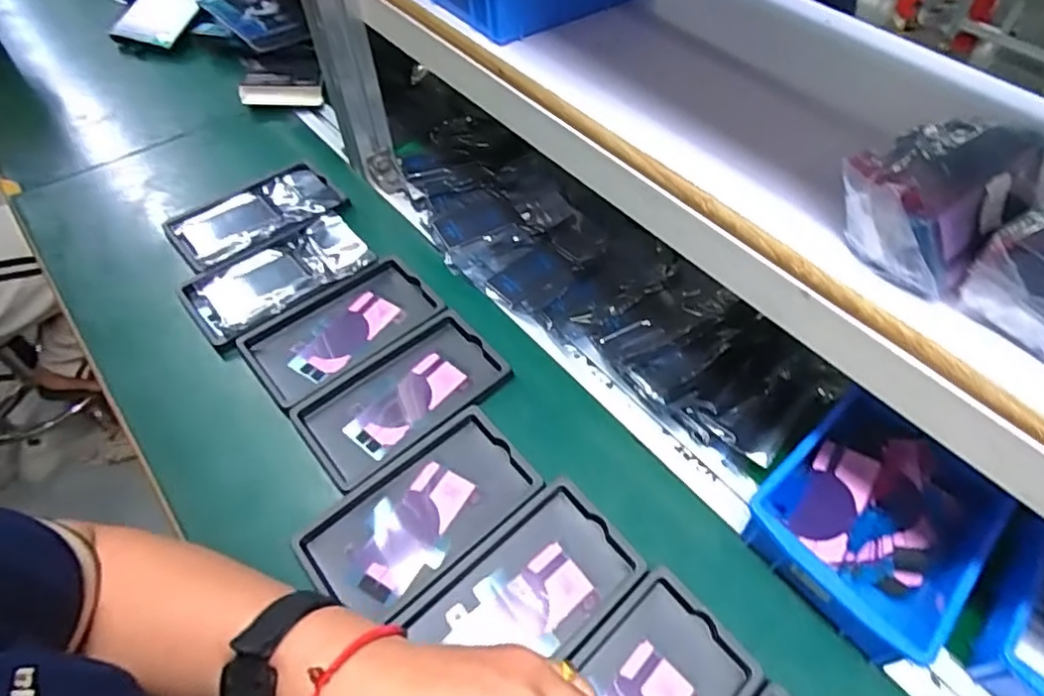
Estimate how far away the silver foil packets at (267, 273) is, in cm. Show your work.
Edge pixels: (194, 321), (353, 231)
Physical span ≈ 17.8 cm
Span in the image = √((353 − 194)² + (321 − 231)²) = 183 px
Focal length ≈ 610 px
Depth = focal length × physical span ÷ span in the image = 610 × 17.8 ÷ 183 = 59.3 cm
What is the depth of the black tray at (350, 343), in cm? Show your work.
Edge pixels: (259, 380), (420, 281)
Physical span ≈ 17.2 cm
Span in the image = √((420 − 259)² + (380 − 281)²) = 189 px
Depth = focal length × physical span ÷ span in the image = 610 × 17.2 ÷ 189 = 55.5 cm
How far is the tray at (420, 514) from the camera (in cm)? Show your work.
Edge pixels: (325, 593), (508, 442)
Physical span ≈ 17.6 cm
Span in the image = √((508 − 325)² + (593 − 442)²) = 237 px
Depth = focal length × physical span ÷ span in the image = 610 × 17.6 ÷ 237 = 45.3 cm
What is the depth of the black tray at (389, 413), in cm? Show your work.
Edge pixels: (316, 457), (484, 345)
Physical span ≈ 17.1 cm
Span in the image = √((484 − 316)² + (457 − 345)²) = 202 px
Depth = focal length × physical span ÷ span in the image = 610 × 17.1 ÷ 202 = 51.6 cm
